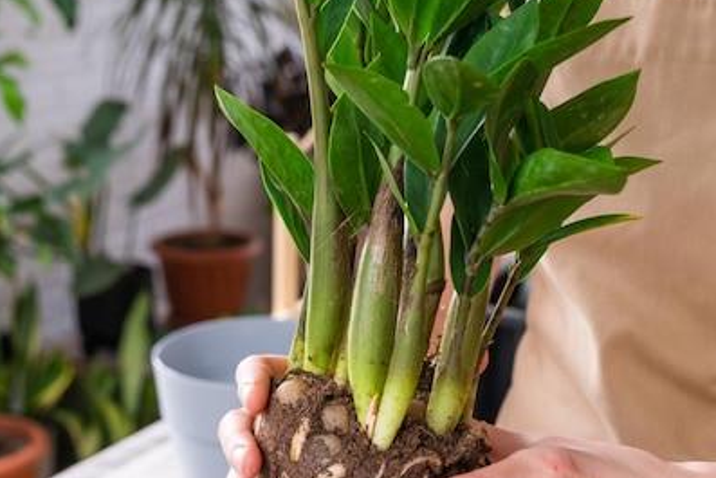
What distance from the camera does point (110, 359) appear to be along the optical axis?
3.08m

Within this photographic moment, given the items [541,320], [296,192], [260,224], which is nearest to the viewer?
[296,192]

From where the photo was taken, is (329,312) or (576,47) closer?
(576,47)

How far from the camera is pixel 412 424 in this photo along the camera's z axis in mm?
729

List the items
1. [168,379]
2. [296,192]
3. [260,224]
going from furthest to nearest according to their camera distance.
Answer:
[260,224], [168,379], [296,192]

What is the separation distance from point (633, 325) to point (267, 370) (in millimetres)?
369

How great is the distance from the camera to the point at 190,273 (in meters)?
3.35

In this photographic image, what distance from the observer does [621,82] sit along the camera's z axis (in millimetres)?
645

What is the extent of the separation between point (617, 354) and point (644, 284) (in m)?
0.06

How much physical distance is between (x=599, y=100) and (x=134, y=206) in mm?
2288

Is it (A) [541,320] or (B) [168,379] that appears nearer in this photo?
(B) [168,379]

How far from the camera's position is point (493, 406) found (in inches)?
54.8

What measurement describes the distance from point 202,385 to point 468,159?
1.13 ft

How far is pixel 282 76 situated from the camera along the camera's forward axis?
3.58m

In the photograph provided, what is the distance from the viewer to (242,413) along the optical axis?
786mm

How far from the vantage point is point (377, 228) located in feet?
2.33

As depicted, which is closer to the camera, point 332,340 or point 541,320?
point 332,340

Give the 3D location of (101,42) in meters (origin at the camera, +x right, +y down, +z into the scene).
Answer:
(-0.73, -0.56, 3.31)

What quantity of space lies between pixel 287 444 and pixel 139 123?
2930 millimetres

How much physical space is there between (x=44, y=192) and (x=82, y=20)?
2.84 ft

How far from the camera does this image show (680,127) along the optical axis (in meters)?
0.99

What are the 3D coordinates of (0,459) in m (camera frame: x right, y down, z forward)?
(-0.73, 0.45, 2.35)

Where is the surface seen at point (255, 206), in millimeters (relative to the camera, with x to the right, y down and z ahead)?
(-376, -119, 4279)
